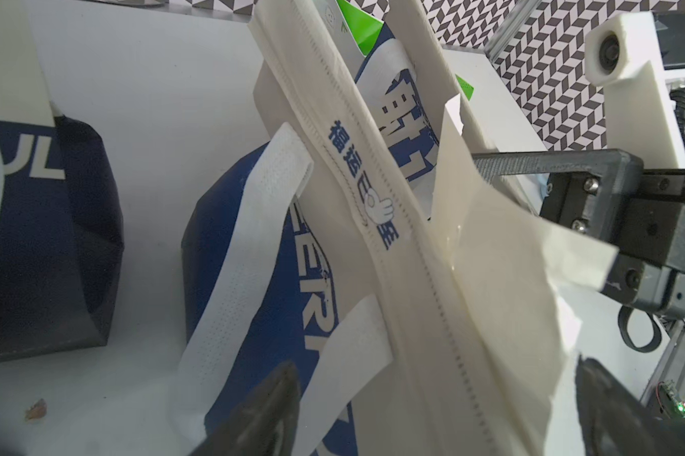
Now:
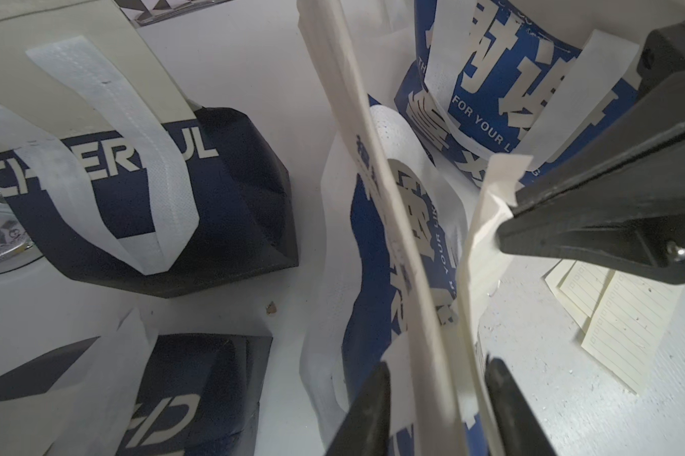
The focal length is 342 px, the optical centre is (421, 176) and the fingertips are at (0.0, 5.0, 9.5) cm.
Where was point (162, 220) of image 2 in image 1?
out of view
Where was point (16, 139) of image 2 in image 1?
out of view
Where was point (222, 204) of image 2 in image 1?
[32, 245]
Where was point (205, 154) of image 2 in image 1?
[41, 173]
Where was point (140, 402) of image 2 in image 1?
out of view
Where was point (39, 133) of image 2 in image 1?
out of view
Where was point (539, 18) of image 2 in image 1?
[435, 127]
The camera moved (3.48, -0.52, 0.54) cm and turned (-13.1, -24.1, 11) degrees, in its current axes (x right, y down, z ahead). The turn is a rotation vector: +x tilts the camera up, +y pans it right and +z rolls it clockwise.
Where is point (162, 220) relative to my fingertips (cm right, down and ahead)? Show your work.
Same point in image 1: out of view, so can't triangulate
Depth ~ 20.4 cm
Right of the camera ~ -15.6 cm
Down from the camera ~ 2.4 cm
Offset = (right, down, depth) - fingertips = (-15.6, 2.4, 20.4) - (0.0, 5.0, 9.5) = (-15.6, -2.6, 10.9) cm
Would closing now pinch that exact spot? no
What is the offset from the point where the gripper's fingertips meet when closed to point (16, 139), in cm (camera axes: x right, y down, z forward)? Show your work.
Same point in image 1: out of view, so can't triangulate
Depth ~ 17.7 cm
Right of the camera = (x - centre x) * depth / focal length = (16 - 421) * 17.7 / 342 = -21.0 cm
Down from the camera = (y - centre y) * depth / focal length = (139 - 176) * 17.7 / 342 = -1.9 cm
Offset = (right, down, depth) - fingertips = (-21.0, -1.9, 17.7) - (0.0, 5.0, 9.5) = (-21.0, -6.9, 8.2) cm
Would closing now pinch that exact spot? no
